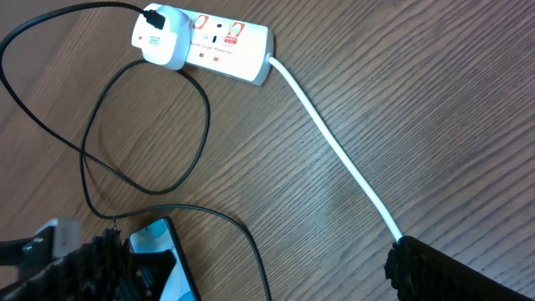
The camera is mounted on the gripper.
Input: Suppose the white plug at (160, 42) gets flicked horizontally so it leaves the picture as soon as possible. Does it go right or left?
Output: left
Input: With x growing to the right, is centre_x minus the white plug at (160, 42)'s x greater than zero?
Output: yes
